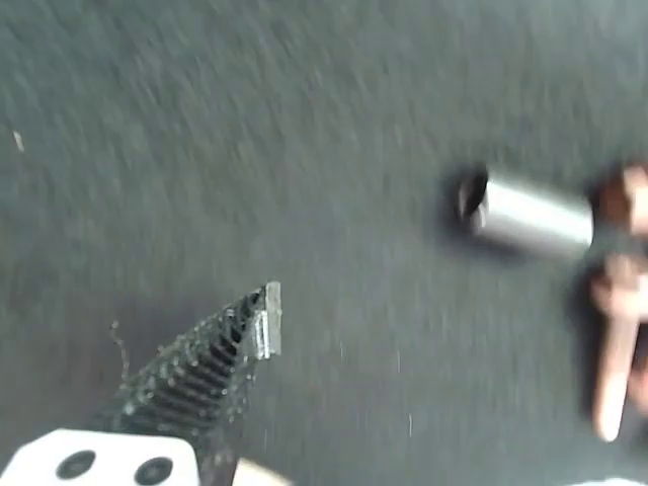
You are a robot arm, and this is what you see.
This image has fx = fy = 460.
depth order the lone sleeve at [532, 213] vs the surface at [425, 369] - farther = surface at [425, 369]
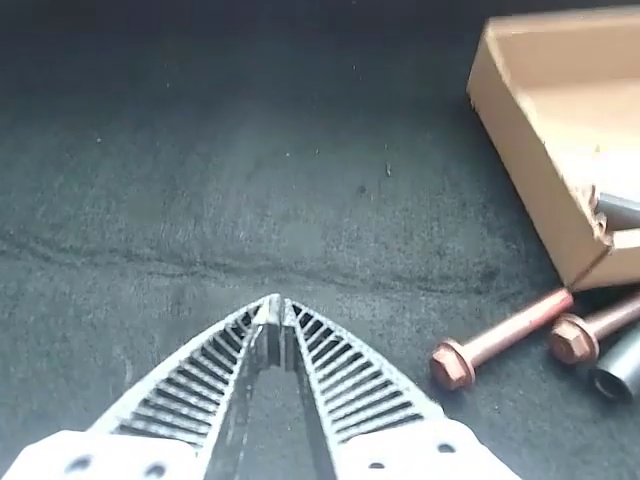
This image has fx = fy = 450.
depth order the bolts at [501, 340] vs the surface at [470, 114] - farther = surface at [470, 114]
